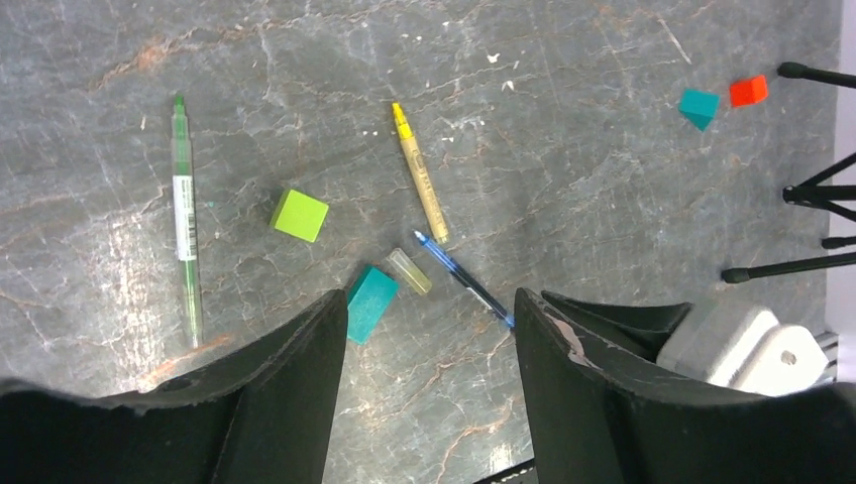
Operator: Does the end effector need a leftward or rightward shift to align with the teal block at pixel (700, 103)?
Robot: Right.
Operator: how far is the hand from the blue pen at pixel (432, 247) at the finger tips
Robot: Around 6.9 inches.
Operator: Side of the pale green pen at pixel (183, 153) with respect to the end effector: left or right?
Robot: Left.
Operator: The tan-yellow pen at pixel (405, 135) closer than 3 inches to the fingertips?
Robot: No.
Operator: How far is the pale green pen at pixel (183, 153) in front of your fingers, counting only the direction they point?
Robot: Around 4.7 inches.
